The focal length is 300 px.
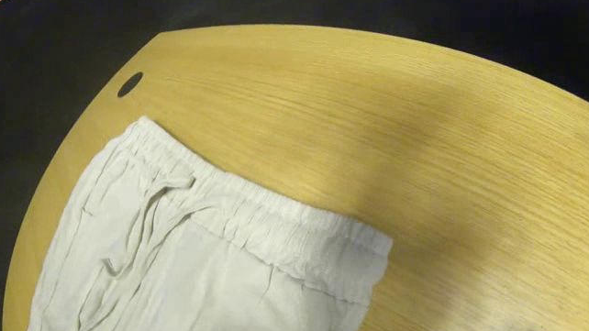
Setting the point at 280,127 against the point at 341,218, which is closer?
the point at 341,218

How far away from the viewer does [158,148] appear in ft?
0.798

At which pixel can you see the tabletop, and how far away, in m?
(461, 188), 0.144 m

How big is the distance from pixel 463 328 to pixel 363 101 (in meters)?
0.174

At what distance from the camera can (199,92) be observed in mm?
292

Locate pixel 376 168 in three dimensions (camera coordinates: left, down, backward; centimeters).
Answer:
(-4.8, 0.1, -17.0)

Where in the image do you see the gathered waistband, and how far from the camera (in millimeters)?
[268, 220], 168 millimeters

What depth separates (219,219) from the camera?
0.587 ft

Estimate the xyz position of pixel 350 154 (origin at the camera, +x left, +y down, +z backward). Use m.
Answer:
(-0.035, -0.008, -0.181)

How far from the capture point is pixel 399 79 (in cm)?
20.2

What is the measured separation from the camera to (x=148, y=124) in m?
0.269

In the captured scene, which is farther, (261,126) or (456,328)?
(261,126)

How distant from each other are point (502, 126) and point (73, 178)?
47.7cm

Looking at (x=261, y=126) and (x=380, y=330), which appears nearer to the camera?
(x=380, y=330)

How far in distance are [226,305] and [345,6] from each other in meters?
0.679

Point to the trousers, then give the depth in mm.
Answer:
(167,289), 165 mm

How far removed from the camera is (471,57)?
19.1cm

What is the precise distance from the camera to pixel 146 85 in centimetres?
37.2

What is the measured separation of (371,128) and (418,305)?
12.5 centimetres

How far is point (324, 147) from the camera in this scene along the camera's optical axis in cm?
19.2
